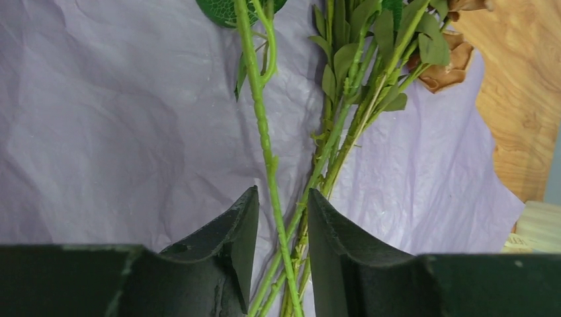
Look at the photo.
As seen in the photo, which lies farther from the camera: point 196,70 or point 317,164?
Point 317,164

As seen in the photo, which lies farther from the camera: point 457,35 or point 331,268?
Point 457,35

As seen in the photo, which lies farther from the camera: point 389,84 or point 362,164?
Point 362,164

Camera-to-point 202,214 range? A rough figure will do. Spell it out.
Sixteen centimetres

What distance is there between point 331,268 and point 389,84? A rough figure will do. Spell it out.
Fourteen centimetres

